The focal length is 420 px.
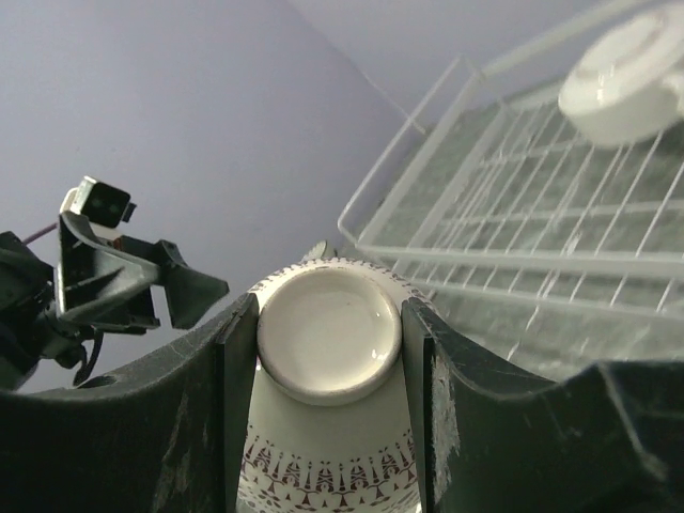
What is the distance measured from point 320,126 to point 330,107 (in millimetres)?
46

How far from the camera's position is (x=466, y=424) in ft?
0.241

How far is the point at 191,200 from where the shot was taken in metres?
0.743

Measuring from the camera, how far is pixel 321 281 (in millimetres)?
148

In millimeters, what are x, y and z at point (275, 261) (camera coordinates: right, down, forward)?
(-143, 15, 806)

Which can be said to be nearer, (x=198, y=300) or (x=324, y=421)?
(x=324, y=421)

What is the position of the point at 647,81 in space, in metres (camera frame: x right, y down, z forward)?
(0.200, -0.116, 0.280)

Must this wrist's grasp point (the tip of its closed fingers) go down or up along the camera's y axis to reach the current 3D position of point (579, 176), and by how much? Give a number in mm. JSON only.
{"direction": "up", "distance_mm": 92}

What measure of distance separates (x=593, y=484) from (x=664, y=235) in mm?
329

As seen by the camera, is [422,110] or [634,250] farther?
[422,110]

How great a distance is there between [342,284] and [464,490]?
82 millimetres

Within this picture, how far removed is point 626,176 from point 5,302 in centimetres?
57.3

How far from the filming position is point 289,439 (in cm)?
13.7

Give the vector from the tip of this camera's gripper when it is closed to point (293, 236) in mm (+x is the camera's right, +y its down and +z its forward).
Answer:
(-107, -49, 669)

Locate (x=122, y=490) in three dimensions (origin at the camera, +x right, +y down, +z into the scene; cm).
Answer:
(-3.4, 3.5, 6.2)

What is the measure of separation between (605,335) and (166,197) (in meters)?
0.680

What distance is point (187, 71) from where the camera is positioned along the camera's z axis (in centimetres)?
73.0

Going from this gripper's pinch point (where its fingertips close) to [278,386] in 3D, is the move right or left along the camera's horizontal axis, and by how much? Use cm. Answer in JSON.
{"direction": "left", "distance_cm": 2.0}

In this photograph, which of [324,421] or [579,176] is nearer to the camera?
[324,421]

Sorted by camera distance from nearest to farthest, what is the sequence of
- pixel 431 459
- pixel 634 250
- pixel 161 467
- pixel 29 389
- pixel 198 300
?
pixel 161 467 → pixel 431 459 → pixel 634 250 → pixel 198 300 → pixel 29 389

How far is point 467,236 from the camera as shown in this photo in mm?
500

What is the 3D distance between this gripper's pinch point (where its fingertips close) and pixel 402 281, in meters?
0.029

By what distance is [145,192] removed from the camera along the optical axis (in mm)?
714

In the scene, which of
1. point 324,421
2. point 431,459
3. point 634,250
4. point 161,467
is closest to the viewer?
point 161,467

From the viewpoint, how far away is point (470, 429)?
71mm

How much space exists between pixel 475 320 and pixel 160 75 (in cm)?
65.6

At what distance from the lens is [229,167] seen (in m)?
0.765
